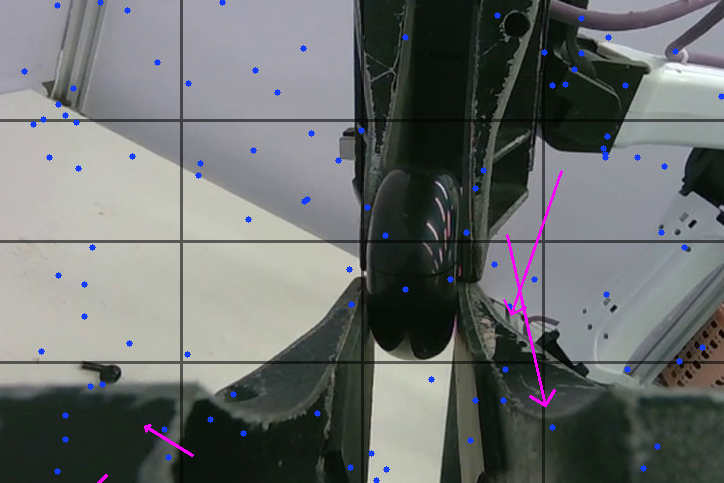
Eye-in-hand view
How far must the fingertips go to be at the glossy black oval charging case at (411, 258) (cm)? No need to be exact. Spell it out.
Three centimetres.
